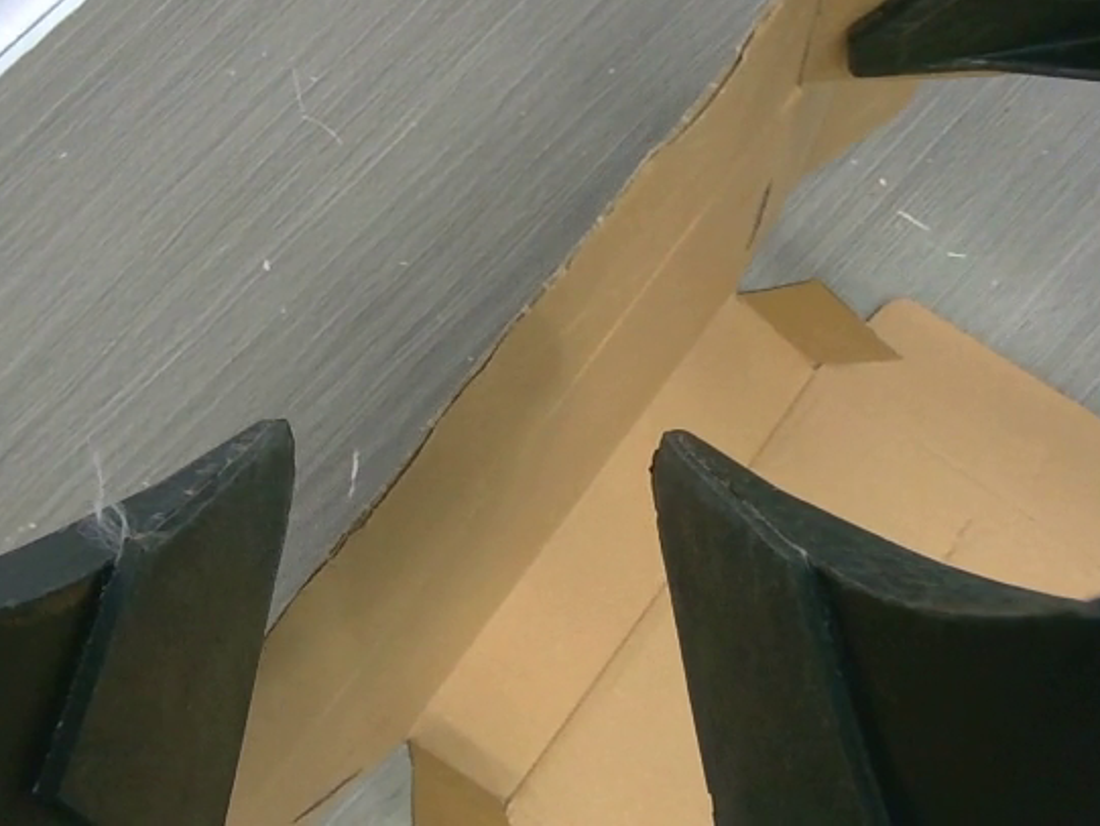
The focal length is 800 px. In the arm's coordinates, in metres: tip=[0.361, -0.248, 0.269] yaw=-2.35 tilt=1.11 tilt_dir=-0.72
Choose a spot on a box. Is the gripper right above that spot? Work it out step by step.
Box: at (550, 658)
Where the gripper would land: (529, 489)
Gap right in the image ≈ 0.008 m
Gap up in the image ≈ -0.079 m
Image right, in the arm's axes = (cos(yaw), sin(yaw)) = (cos(-2.35), sin(-2.35)) = (-0.703, -0.711)
Image up, in the arm's axes = (-sin(yaw), cos(yaw)) = (0.711, -0.703)
Move = gap right × image right + gap up × image up = 0.008 × (-0.703, -0.711) + (-0.079) × (0.711, -0.703) = (-0.062, 0.050) m
Target = tip + move = (0.361, -0.248) + (-0.062, 0.050) = (0.299, -0.198) m
Distance to move = √((-0.062)² + 0.050²) = 0.080 m
Lined up (within 0.02 m)? 0.080 ≥ 0.02, so no
